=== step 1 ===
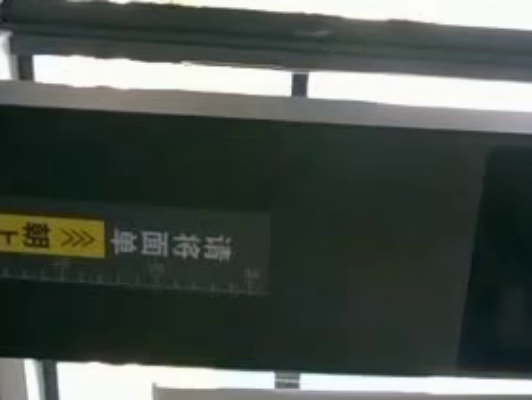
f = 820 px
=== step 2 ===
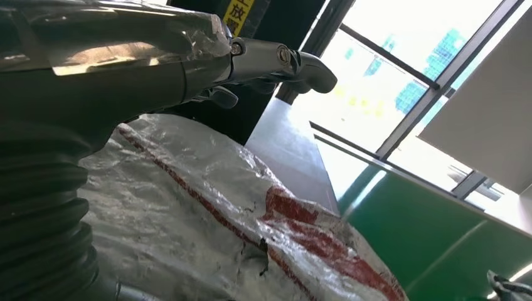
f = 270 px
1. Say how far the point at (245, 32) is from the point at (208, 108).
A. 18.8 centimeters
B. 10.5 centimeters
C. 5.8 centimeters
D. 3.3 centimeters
B
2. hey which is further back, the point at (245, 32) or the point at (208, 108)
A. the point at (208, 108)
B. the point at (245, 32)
A
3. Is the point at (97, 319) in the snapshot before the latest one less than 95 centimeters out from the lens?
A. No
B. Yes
B
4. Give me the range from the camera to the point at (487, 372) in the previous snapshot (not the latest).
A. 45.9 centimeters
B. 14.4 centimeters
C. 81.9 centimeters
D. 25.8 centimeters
A
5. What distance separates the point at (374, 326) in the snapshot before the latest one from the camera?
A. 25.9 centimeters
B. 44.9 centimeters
B
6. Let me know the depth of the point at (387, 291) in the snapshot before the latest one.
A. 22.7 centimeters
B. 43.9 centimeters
B
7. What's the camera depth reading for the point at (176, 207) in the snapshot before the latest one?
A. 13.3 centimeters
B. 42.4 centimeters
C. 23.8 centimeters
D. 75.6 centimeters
B
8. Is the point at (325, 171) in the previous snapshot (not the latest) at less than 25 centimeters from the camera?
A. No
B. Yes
A
